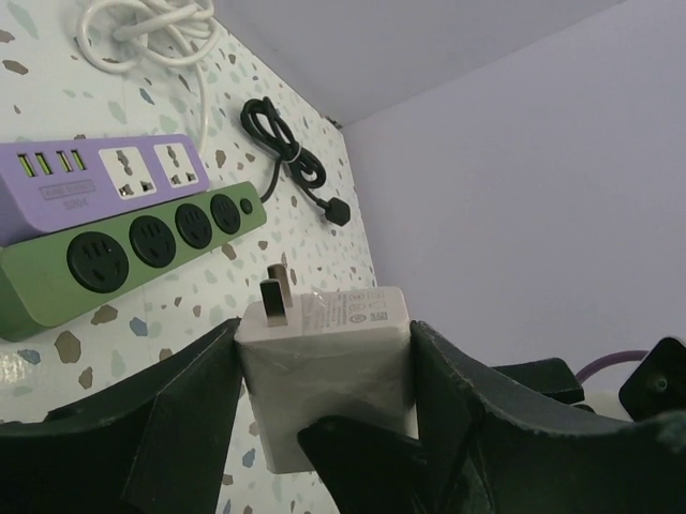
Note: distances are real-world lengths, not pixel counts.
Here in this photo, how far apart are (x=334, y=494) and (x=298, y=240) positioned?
1.355ft

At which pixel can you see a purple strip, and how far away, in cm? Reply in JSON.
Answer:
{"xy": [97, 177], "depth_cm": 25.2}

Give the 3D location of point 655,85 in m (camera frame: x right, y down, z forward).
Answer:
(0.485, -0.278, 0.655)

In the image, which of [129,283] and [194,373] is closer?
[194,373]

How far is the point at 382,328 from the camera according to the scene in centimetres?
12.5

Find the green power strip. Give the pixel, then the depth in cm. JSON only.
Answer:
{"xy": [129, 252], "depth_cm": 26.1}

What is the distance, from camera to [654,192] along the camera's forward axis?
25.27 inches

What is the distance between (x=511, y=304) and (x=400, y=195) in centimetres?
28.6

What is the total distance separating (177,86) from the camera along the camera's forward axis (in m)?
0.397

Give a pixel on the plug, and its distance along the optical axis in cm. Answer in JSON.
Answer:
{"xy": [332, 364], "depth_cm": 12.7}

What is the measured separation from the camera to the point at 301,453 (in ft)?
0.452

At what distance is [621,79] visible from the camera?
67.5 centimetres

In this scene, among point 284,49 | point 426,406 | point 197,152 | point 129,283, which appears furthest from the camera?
point 284,49

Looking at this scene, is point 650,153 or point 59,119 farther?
point 650,153

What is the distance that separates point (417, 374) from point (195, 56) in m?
0.340

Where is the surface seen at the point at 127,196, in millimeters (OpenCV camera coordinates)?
(-145, -42, 269)

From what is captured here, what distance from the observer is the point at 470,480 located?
3.16 inches

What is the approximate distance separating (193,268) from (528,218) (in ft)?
1.876

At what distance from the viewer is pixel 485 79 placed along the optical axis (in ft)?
2.525

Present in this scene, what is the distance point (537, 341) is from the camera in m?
0.683
